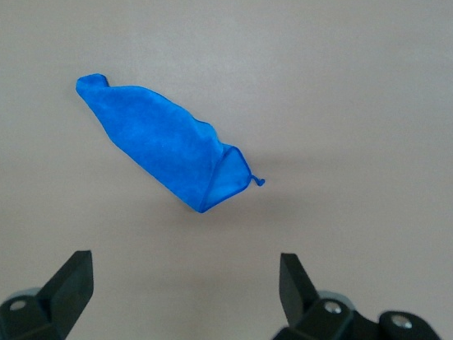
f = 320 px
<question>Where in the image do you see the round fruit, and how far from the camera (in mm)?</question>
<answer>I can't spot any round fruit.</answer>
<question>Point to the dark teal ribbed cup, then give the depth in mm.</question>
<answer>I don't see the dark teal ribbed cup anywhere in the frame.</answer>
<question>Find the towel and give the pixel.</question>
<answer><167, 143></answer>
